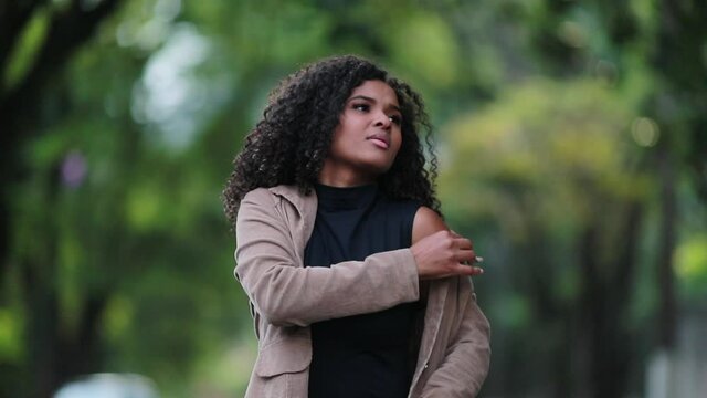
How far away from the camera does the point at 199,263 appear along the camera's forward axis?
81.1 feet

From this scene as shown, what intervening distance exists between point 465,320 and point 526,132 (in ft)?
73.5

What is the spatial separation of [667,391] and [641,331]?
16.5 meters

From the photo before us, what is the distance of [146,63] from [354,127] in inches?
562

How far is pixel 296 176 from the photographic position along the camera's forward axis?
14.0ft

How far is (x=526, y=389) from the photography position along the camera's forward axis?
132 feet

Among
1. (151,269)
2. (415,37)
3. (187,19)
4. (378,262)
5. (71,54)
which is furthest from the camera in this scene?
(151,269)

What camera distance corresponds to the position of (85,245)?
74.8 feet

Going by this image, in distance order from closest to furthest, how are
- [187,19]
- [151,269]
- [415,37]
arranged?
[187,19] < [415,37] < [151,269]

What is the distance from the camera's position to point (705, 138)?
38.0ft

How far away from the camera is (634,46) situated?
12352 mm

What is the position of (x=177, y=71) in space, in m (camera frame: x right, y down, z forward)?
(-2.05, -1.49, 20.89)

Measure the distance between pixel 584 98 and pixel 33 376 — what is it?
8603 mm

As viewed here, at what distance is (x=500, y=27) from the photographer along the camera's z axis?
27.4m

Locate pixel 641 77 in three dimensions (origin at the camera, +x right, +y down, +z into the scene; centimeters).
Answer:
(219, -92, 1362)

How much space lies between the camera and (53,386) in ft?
79.7

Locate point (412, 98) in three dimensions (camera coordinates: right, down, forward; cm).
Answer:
(15, -25, 446)

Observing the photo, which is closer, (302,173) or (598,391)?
(302,173)

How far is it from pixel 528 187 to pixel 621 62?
14.4 m

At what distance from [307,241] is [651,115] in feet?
32.4

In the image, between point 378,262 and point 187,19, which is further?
point 187,19

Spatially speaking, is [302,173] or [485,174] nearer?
[302,173]

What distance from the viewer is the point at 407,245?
4.18 m
